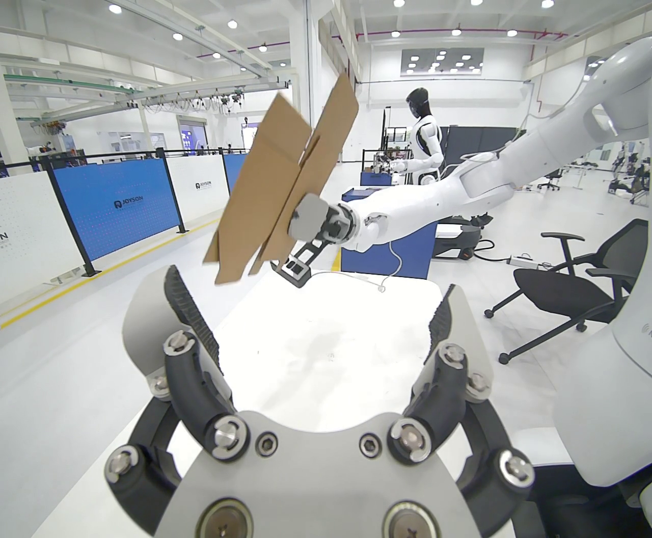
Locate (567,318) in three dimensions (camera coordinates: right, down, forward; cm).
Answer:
(178.1, 29.9, 162.4)

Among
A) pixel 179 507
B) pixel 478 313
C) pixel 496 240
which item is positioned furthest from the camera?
pixel 496 240

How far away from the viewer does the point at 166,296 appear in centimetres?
8.5

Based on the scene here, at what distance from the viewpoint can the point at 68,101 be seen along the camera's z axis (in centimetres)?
426.3

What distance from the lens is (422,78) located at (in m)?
5.46

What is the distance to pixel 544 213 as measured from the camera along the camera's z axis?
3.97 metres

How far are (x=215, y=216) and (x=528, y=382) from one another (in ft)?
15.42

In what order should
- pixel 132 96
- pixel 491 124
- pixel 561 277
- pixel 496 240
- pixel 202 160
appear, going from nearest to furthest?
pixel 561 277 < pixel 496 240 < pixel 202 160 < pixel 132 96 < pixel 491 124

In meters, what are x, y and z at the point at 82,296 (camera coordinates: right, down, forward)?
(-2.048, 0.180, 2.012)

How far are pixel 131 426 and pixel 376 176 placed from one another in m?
3.17

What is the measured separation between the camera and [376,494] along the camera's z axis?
0.164 ft

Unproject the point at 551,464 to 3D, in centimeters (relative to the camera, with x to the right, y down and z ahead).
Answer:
(62.5, 50.2, 57.5)

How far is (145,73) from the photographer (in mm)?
4989

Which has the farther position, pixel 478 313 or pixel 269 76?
pixel 269 76

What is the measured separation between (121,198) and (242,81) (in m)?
4.29

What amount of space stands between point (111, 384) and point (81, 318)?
86.5cm

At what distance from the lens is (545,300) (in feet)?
3.81

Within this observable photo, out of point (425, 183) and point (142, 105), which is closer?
point (425, 183)

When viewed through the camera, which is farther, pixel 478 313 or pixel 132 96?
pixel 132 96

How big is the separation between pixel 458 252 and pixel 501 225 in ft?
5.10

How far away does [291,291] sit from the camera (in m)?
0.77

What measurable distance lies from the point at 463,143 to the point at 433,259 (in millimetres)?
3578

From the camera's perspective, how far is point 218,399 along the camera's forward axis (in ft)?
0.24
